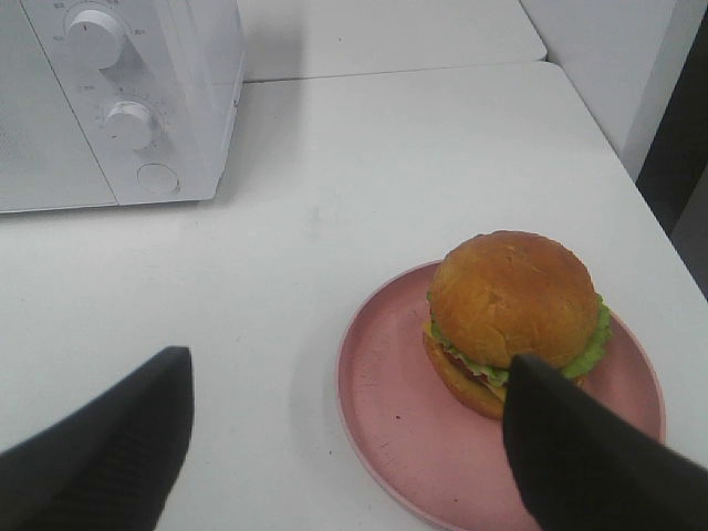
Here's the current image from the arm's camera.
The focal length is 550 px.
Left or right: which way must the jaws travel to line up with the shallow pink plate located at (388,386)?
A: left
B: right
B: right

State whether the burger appears left or right of the gripper.
A: right
B: left
A: right

How far ahead of your fingertips is the shallow pink plate, counting only the way the gripper faces?
A: 22.7 centimeters
B: 41.2 centimeters
A: 22.7 centimeters

remaining fingertip advance to the burger?
A: 5.9 centimeters
B: 18.8 centimeters
C: 12.8 centimeters
D: 8.7 centimeters
B: 18.8 centimeters

